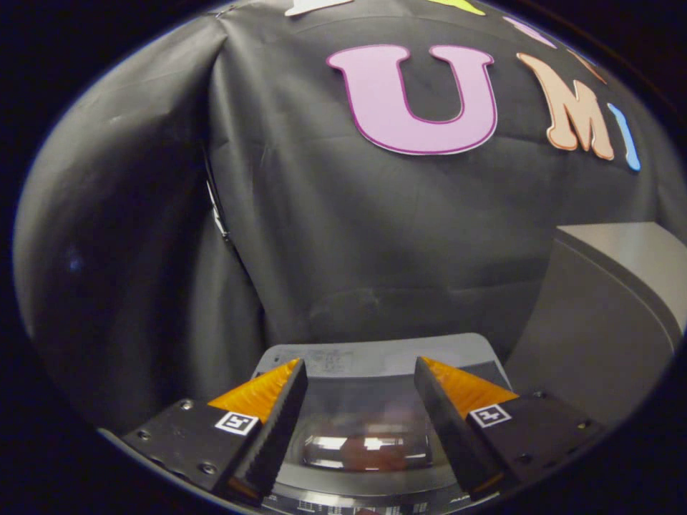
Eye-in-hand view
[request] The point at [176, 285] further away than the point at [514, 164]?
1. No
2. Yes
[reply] 2. Yes
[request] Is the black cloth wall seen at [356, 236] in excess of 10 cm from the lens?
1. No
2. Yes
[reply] 2. Yes
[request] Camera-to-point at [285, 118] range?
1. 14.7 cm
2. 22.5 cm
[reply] 2. 22.5 cm
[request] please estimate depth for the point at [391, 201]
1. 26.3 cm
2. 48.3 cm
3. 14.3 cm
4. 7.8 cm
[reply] 1. 26.3 cm
